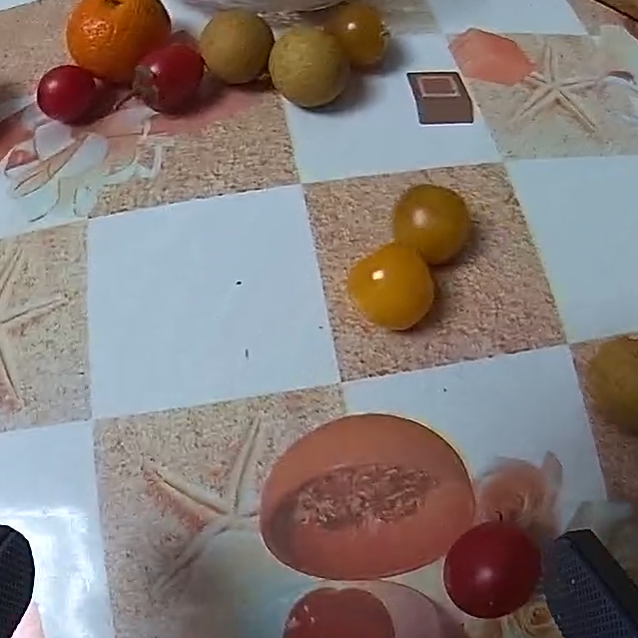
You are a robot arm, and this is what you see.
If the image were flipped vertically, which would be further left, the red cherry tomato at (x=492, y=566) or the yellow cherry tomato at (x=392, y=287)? the yellow cherry tomato
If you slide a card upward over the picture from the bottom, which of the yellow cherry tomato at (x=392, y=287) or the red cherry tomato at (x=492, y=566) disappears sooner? the red cherry tomato
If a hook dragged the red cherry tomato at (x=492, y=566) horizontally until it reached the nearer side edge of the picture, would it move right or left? right
